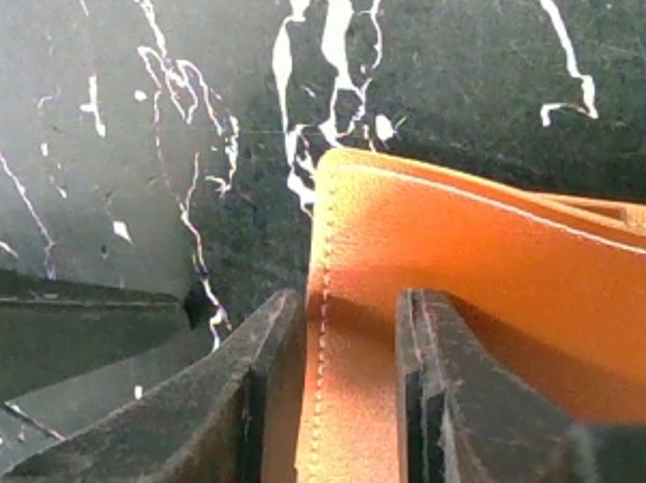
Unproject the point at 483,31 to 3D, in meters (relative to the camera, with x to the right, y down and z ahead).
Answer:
(0.027, -0.036, 0.140)

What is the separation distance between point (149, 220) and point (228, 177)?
3.6 cm

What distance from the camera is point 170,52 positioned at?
0.193 meters

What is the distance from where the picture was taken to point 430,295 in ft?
0.460

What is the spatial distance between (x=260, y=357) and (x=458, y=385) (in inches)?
1.08

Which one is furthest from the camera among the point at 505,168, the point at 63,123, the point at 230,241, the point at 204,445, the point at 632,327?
the point at 63,123

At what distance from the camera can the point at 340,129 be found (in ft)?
0.554

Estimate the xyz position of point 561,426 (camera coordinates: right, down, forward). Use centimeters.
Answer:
(2.4, 1.9, 8.5)

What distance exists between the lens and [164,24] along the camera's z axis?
0.191 meters

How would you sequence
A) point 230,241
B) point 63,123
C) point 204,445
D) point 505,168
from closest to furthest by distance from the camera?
point 204,445
point 505,168
point 230,241
point 63,123

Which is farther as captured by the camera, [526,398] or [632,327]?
[632,327]

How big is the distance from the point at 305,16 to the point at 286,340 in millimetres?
69

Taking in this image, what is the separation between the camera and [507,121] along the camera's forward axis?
0.471 feet

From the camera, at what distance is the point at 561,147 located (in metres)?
0.139

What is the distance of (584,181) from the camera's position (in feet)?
0.454

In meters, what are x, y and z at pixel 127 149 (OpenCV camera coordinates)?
(-0.049, -0.023, 0.217)

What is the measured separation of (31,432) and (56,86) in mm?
151

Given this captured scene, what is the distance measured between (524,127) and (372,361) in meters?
0.049

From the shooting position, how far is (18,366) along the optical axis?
0.215 meters

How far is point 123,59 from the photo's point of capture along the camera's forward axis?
20.5 centimetres

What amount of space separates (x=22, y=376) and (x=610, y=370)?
0.150m

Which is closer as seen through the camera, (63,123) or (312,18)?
(312,18)
